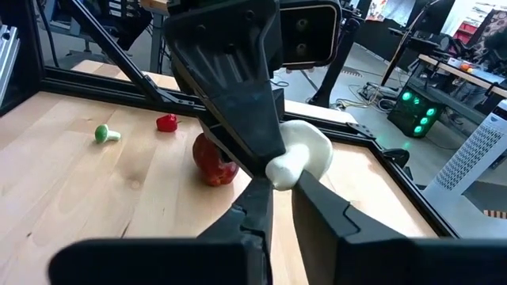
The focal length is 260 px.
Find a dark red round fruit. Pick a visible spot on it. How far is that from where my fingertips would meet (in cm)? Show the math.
Where the fingertips would meet: at (277, 185), depth ~ 10.9 cm
Dark red round fruit: at (211, 158), depth ~ 36.0 cm
Forward = object depth - fingertip depth = 36.0 - 10.9 = 25.1 cm
Right of the fingertips ~ -6.8 cm
Down from the fingertips ~ 0.5 cm
Total distance = sqrt(forward**2 + right**2 + down**2) = sqrt(25.1**2 + (-6.8)**2 + 0.5**2) = 26.0 cm
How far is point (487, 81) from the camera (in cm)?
253.1
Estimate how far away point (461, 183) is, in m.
1.497
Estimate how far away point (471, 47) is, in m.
3.230
